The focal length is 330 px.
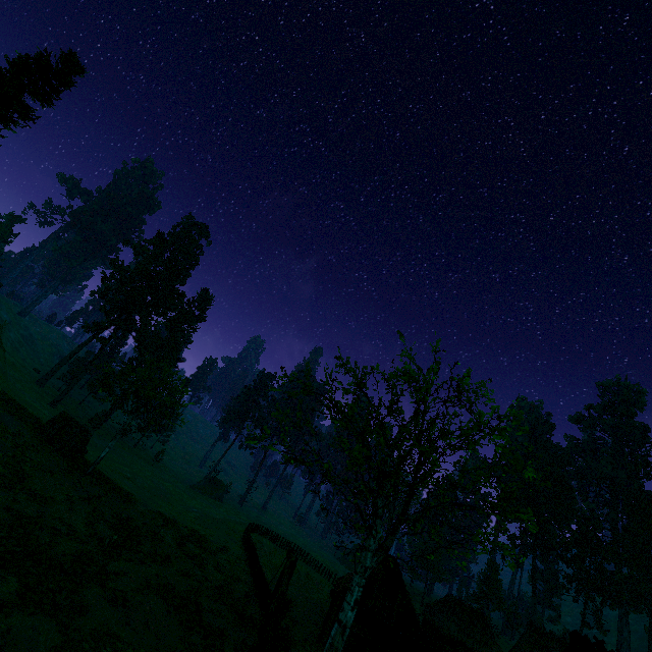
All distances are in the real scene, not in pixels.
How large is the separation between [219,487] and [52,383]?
4078 centimetres

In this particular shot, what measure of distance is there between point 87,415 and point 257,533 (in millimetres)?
42460

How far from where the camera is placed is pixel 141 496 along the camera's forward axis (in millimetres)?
35188

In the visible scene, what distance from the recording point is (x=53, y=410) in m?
45.0

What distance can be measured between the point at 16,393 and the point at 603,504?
9939cm

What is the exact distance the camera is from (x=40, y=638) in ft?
33.8

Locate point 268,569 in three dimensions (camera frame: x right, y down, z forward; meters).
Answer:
(-6.62, 28.04, 37.47)

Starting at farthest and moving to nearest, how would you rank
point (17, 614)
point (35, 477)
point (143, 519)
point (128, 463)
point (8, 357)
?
point (8, 357) → point (128, 463) → point (143, 519) → point (35, 477) → point (17, 614)

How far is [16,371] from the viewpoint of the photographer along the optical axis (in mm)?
50906

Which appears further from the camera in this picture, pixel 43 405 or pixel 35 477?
pixel 43 405

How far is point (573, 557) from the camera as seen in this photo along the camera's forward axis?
53156mm

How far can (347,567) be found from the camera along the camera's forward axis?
228 ft

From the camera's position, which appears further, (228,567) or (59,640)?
(228,567)

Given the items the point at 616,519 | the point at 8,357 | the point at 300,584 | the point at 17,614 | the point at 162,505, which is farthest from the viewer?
the point at 616,519

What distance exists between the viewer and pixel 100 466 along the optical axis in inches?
1328

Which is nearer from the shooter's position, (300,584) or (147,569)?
(147,569)

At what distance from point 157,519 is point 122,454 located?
30.2 m

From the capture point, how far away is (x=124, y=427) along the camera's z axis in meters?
26.7

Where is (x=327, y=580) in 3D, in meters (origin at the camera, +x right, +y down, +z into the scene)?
(0.22, 36.43, 46.72)

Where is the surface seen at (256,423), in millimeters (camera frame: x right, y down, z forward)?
(-16670, 23241, 77875)

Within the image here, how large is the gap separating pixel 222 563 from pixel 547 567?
78972mm

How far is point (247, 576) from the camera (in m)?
28.0

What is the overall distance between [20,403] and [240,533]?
86.9 feet
